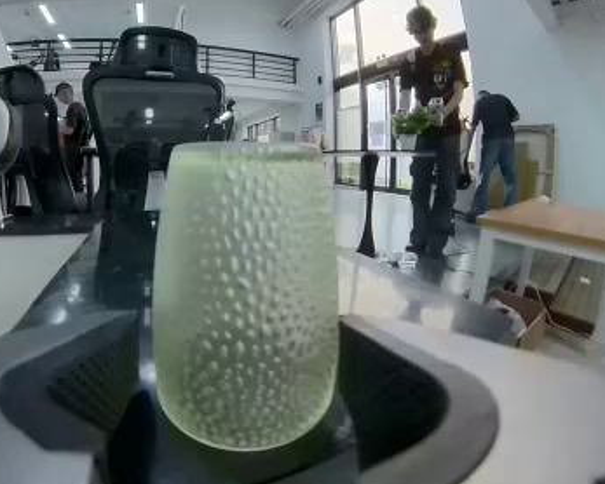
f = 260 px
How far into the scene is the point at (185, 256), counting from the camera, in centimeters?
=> roughly 7.3 cm
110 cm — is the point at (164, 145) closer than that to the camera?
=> yes
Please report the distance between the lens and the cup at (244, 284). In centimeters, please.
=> roughly 7.3 cm
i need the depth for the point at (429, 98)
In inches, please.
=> roughly 59.0 in
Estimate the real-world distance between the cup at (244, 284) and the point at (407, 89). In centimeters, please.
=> roughly 200.5 cm
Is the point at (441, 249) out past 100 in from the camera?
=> no
